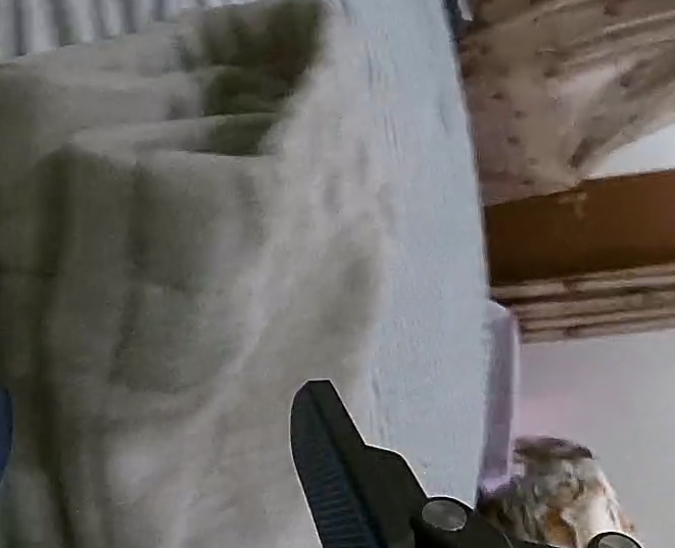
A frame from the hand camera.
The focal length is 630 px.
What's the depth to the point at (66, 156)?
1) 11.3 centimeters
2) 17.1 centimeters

1) 11.3 centimeters

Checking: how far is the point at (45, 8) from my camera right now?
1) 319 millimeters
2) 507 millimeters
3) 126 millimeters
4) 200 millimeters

3) 126 millimeters

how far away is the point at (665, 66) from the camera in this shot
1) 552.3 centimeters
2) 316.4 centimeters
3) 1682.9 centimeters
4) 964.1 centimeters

2) 316.4 centimeters

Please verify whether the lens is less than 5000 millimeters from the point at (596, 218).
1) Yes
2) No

1) Yes

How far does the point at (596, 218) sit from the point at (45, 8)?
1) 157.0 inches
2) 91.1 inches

1) 157.0 inches

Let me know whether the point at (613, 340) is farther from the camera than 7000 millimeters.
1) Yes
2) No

2) No

